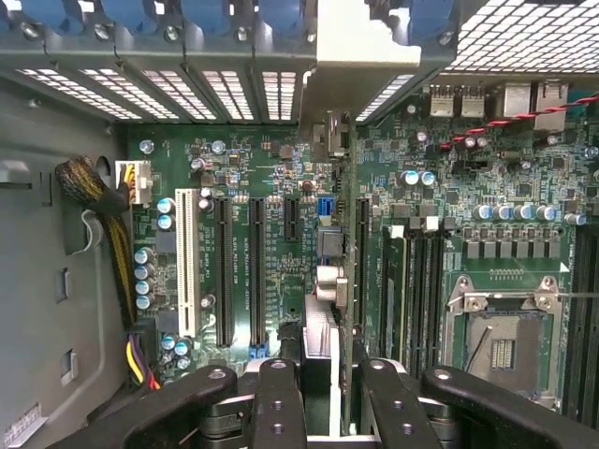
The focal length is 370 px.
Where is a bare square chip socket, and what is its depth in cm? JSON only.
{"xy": [501, 347], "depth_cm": 23.6}
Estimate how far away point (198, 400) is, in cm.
9.1
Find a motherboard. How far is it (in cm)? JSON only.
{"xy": [282, 179], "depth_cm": 22.1}
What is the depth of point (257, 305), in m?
0.23
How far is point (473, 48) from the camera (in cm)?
15.3
